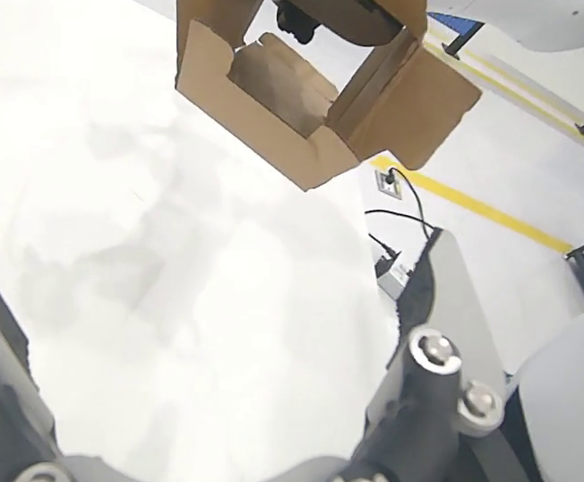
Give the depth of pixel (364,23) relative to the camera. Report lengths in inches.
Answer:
approx. 8.1in
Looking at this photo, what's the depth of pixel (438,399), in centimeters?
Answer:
approx. 7.9cm
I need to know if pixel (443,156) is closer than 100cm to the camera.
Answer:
no
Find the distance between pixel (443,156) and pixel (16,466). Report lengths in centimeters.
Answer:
approx. 244.0cm
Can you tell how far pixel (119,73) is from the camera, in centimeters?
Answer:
approx. 47.5cm
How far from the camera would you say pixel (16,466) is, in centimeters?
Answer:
approx. 5.9cm
